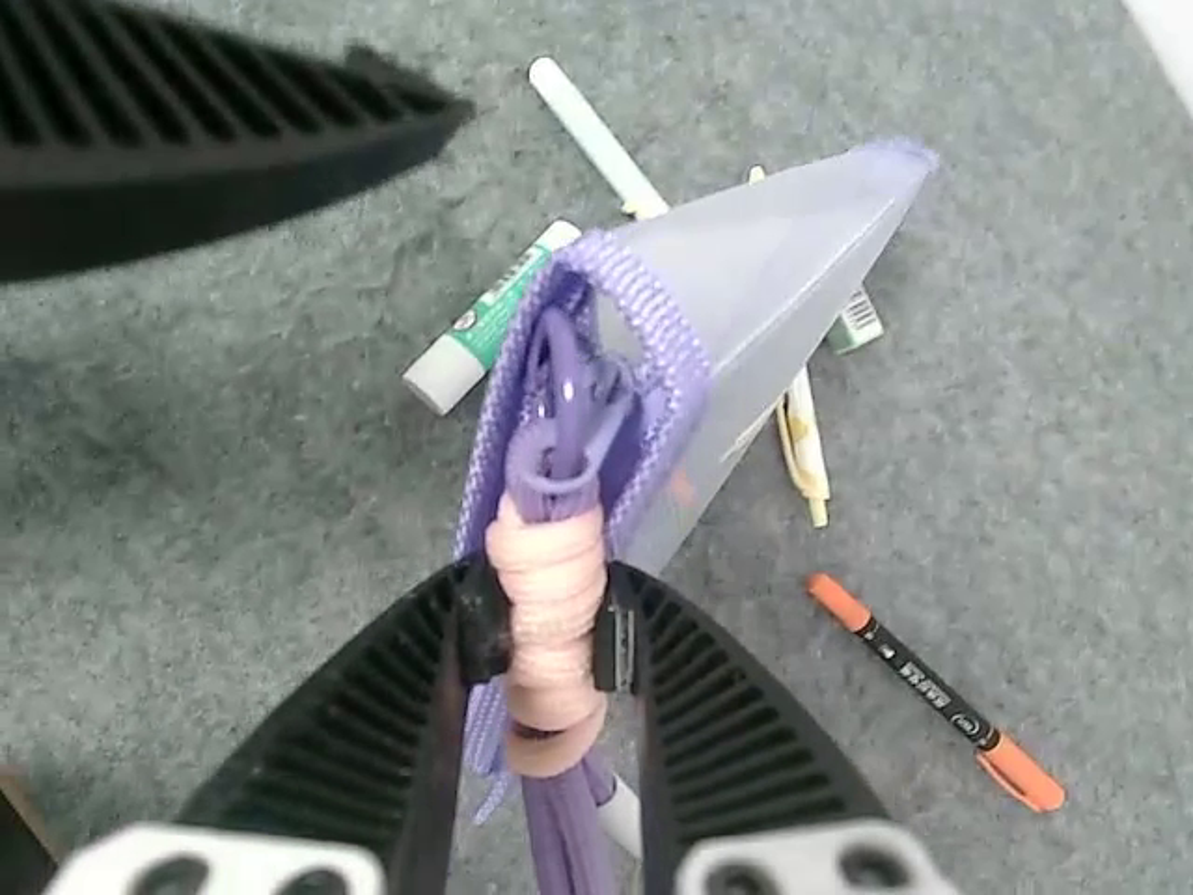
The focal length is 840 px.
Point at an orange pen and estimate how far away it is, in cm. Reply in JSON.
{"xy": [932, 692], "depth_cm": 33.1}
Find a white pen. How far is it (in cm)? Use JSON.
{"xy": [588, 122], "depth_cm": 31.6}
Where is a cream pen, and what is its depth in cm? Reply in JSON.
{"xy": [802, 450], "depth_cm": 33.5}
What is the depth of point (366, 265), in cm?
29.9
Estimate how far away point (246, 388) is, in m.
0.28
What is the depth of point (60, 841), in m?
0.26
